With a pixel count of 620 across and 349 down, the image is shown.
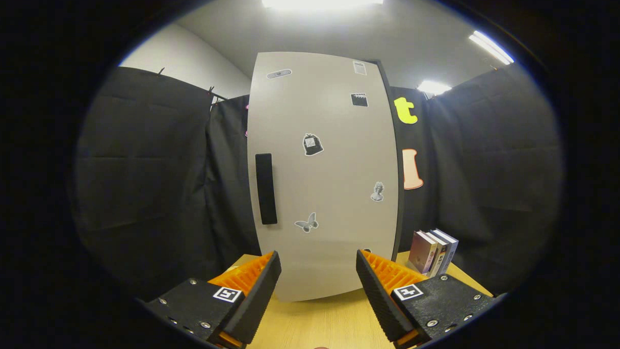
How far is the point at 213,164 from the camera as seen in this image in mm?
984

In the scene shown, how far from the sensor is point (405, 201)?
3.080 ft

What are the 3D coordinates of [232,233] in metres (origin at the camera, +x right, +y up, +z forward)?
(-0.504, -0.425, 0.924)

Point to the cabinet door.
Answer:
(321, 171)

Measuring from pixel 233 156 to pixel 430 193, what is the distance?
1353 mm

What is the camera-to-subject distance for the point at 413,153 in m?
0.960

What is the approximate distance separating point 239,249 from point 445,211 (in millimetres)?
1409

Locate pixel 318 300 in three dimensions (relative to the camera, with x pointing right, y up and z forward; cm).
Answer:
(2.3, -53.1, 44.4)

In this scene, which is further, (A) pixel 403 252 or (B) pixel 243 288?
(A) pixel 403 252

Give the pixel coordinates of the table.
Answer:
[316, 324]

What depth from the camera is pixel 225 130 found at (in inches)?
41.36

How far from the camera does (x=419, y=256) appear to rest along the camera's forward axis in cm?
47.6

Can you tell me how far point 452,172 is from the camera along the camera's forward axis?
2.636ft

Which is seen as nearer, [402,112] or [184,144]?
[184,144]

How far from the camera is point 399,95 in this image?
3.296 feet

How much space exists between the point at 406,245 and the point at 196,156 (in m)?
1.564

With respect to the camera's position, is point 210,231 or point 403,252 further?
point 210,231

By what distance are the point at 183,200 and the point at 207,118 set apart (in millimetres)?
706

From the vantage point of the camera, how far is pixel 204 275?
2.254ft
